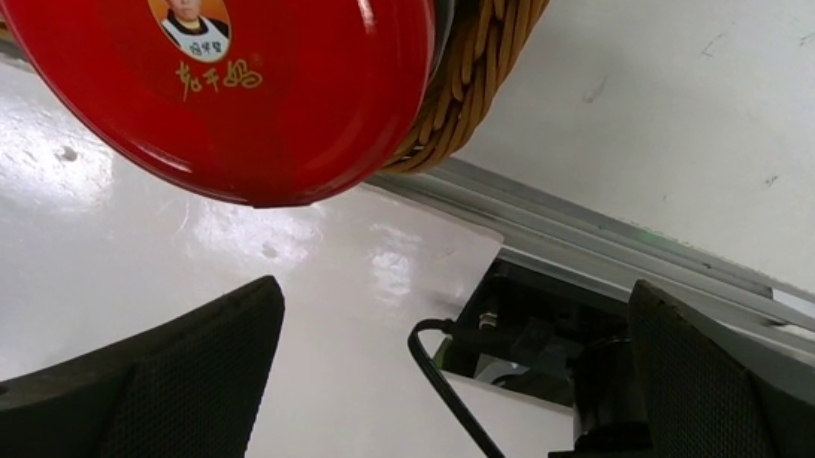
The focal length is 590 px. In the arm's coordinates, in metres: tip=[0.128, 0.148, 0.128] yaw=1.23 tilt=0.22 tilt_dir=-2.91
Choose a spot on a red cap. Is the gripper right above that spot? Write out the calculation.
Red cap: pixel (227, 15)
Where the gripper would land: (499, 77)
Gap right in the image ≈ -0.027 m
Gap up in the image ≈ 0.079 m
Image right, in the arm's axes = (cos(yaw), sin(yaw)) = (cos(1.23), sin(1.23)) = (0.334, 0.942)
Image up, in the arm's axes = (-sin(yaw), cos(yaw)) = (-0.942, 0.334)
Move = gap right * image right + gap up * image up = -0.027 * (0.334, 0.942) + 0.079 * (-0.942, 0.334) = (-0.083, 0.001) m
New position = tip + move = (0.128, 0.148) + (-0.083, 0.001) = (0.045, 0.149) m
Distance to move = sqrt((-0.083)^2 + 0.001^2) = 0.083 m
Lined up (within 0.02 m)? 0.083 >= 0.02, so no
